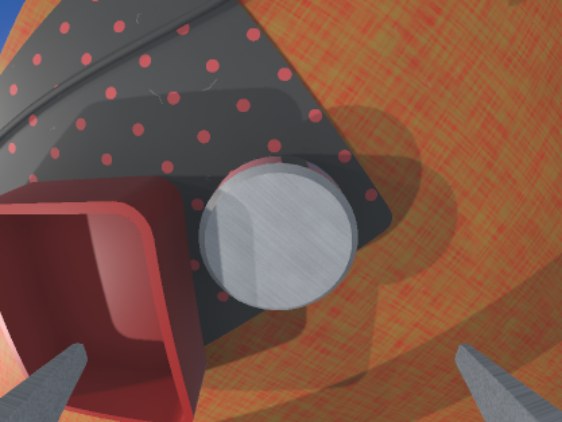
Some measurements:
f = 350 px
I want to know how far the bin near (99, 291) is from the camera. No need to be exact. Roughly 0.23 metres.
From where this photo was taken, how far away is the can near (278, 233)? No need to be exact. Roughly 0.18 metres.
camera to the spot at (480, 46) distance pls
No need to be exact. Roughly 0.18 metres.
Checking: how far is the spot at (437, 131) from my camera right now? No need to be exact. Roughly 0.20 metres.
